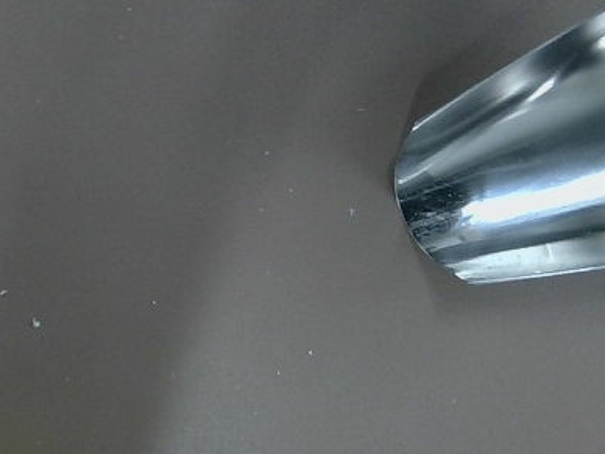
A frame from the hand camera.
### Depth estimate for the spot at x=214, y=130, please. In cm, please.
30.4 centimeters

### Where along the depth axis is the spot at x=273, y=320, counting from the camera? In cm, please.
31.0 centimeters

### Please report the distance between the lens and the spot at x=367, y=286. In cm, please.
31.1 centimeters

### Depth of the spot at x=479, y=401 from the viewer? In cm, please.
31.6 centimeters

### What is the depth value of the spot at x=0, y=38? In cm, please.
29.8 centimeters

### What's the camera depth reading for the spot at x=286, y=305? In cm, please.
31.0 centimeters

